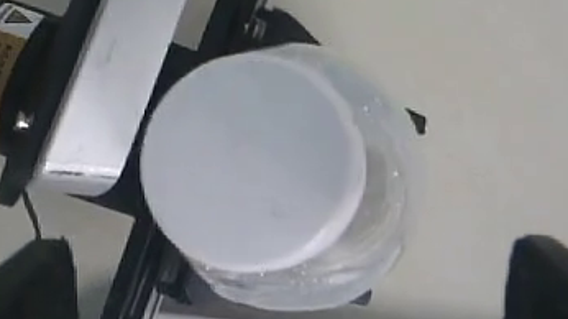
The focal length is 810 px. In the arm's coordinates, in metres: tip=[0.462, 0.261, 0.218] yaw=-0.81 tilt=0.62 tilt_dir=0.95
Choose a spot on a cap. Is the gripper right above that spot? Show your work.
Cap: at (253, 165)
Spot straight below the gripper: (326, 292)
Error right in the image ≈ -0.008 m
Error up in the image ≈ 0.022 m
Image right, in the arm's axes = (cos(yaw), sin(yaw)) = (cos(-0.81), sin(-0.81)) = (0.689, -0.724)
Image up, in the arm's axes = (-sin(yaw), cos(yaw)) = (0.724, 0.689)
Move = error right × image right + error up × image up = -0.008 × (0.689, -0.724) + 0.022 × (0.724, 0.689) = (0.010, 0.021) m
Target = tip + move = (0.462, 0.261) + (0.010, 0.021) = (0.472, 0.282) m
Distance to move = √(0.010² + 0.021²) = 0.023 m
Lined up (within 0.02 m)? 0.023 ≥ 0.02, so no
